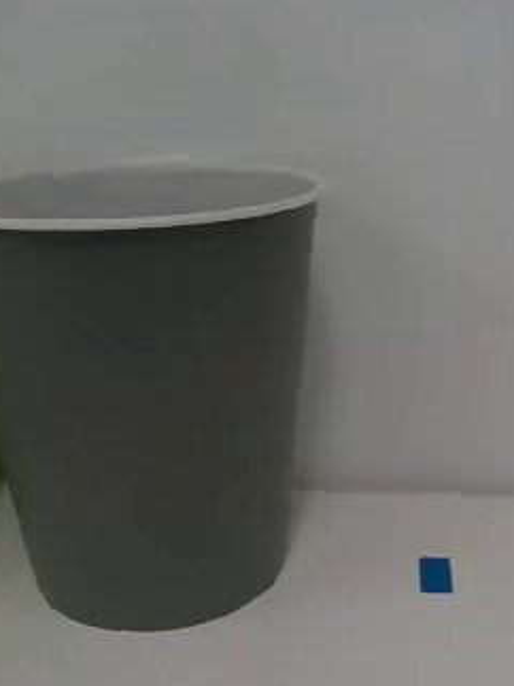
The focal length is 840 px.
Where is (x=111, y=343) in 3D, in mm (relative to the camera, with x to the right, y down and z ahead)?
(-66, 0, 386)

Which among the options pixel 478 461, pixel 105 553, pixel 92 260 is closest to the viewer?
pixel 92 260

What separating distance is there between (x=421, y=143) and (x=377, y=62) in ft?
0.18

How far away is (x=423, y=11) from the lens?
0.51 m

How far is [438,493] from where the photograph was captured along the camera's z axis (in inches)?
23.58

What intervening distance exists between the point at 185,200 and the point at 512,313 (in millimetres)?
230

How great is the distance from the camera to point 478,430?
589 millimetres

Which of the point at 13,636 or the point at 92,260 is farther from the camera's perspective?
the point at 13,636

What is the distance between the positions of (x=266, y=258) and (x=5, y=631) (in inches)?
10.08

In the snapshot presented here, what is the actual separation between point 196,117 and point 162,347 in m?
0.21

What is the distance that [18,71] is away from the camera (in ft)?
1.79

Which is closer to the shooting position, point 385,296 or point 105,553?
point 105,553

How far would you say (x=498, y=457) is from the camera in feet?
1.95

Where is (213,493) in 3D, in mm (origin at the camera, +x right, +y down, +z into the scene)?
(-23, 79, 435)

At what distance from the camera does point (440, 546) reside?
1.732 ft

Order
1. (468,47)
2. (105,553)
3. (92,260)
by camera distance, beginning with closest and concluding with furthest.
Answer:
(92,260)
(105,553)
(468,47)

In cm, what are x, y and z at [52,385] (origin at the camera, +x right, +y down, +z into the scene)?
(-9.7, 2.1, 39.9)

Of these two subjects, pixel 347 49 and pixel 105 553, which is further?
pixel 347 49

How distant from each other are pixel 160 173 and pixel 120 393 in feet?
0.66

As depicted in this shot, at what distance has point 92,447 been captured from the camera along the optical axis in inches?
16.14

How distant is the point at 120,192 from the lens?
21.49 inches

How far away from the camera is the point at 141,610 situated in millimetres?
451

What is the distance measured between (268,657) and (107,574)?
97mm
